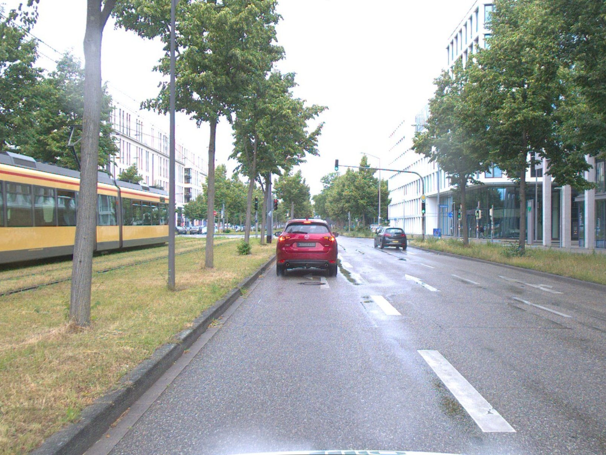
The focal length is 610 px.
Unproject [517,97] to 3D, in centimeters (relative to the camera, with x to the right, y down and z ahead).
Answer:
(892, -514, 2511)

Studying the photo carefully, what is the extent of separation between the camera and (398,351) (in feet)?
24.1

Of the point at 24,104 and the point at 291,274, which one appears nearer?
the point at 291,274

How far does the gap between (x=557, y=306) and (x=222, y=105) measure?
395 inches

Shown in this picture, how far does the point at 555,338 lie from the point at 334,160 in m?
39.3

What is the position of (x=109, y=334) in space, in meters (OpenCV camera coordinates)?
(-2.29, 1.20, 7.34)

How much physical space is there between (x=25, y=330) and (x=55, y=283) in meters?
6.73

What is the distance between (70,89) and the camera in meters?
35.9

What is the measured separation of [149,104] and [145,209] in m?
19.0

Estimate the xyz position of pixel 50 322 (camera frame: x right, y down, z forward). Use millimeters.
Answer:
(-3511, 1253, 8651)

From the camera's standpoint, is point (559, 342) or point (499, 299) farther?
point (499, 299)

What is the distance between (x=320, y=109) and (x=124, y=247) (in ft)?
36.5

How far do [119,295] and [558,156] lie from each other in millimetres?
20981

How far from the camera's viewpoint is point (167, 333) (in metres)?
7.51

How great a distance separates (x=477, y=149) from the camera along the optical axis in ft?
97.3

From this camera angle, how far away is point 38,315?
947cm

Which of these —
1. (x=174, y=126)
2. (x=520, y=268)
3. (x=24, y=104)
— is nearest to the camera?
(x=174, y=126)

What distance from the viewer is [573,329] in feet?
29.9

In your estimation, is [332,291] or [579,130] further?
[579,130]

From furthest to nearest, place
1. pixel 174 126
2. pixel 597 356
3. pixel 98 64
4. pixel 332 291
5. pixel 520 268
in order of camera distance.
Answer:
pixel 520 268 → pixel 332 291 → pixel 174 126 → pixel 98 64 → pixel 597 356

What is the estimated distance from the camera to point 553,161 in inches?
1076

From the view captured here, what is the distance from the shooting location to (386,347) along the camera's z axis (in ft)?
25.1

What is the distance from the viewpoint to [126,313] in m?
9.28
